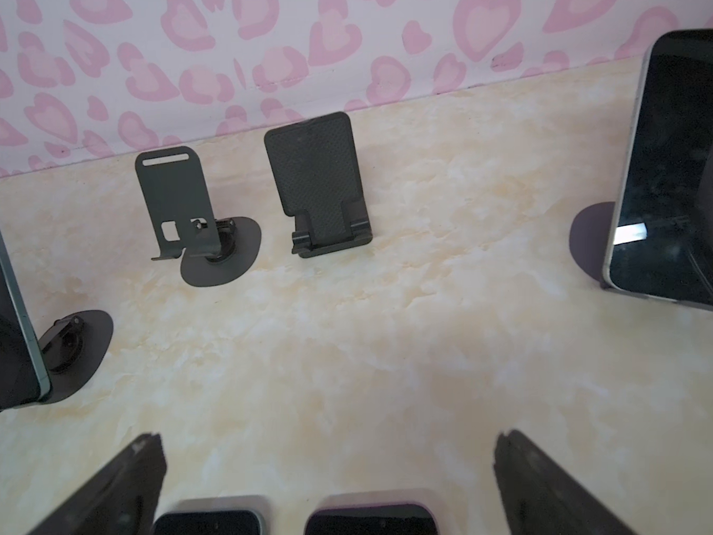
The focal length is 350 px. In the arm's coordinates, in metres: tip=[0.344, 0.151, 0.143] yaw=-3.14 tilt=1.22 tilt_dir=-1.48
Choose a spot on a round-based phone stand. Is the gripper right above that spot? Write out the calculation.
Round-based phone stand: at (74, 343)
Going straight down, the gripper lands at: (379, 521)
Offset right in the image ≈ -0.253 m
Offset up in the image ≈ 0.128 m
Image right, in the arm's axes = (cos(yaw), sin(yaw)) = (cos(-3.14), sin(-3.14)) = (-1.000, -0.002)
Image up, in the arm's axes = (-sin(yaw), cos(yaw)) = (0.002, -1.000)
Move = offset right × image right + offset up × image up = -0.253 × (-1.000, -0.002) + 0.128 × (0.002, -1.000) = (0.253, -0.127) m
Goal = tip + move = (0.344, 0.151) + (0.253, -0.127) = (0.597, 0.024) m
Length of the move = √(0.253² + (-0.127)²) = 0.283 m
Lined up (within 0.02 m)? 0.283 ≥ 0.02, so no
